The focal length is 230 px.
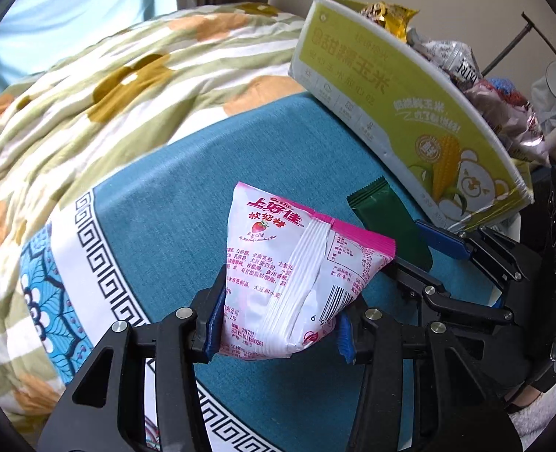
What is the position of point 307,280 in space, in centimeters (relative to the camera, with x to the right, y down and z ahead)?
(1.1, 2.1, 8.5)

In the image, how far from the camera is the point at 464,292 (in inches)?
7.86

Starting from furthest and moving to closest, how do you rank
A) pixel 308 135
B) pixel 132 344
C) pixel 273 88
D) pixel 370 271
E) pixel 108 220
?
pixel 273 88 → pixel 308 135 → pixel 108 220 → pixel 370 271 → pixel 132 344

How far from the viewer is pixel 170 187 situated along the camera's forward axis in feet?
0.581

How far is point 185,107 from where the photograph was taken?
395 mm

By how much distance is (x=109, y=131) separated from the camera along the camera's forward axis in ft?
1.158

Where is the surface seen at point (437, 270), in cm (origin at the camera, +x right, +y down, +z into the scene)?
(17.5, 5.2, 20.1)

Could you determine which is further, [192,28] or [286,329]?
[192,28]

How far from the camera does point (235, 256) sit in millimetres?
94

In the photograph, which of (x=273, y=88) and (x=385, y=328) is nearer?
(x=385, y=328)

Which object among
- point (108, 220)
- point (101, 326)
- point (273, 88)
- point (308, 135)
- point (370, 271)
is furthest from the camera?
point (273, 88)

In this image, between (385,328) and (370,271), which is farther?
(370,271)

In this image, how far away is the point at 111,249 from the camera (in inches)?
5.78

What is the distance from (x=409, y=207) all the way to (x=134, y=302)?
0.278 metres

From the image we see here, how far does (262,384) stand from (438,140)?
0.245m

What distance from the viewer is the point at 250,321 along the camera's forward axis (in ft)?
0.271

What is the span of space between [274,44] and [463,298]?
0.822 m

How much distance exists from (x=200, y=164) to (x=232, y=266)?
0.432ft

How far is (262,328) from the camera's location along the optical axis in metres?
0.081

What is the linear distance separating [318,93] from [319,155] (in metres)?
0.084

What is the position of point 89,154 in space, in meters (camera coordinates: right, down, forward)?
(-0.397, -0.142, 0.333)

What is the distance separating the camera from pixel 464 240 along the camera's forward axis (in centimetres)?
14.1

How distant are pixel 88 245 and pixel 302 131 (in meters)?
0.237
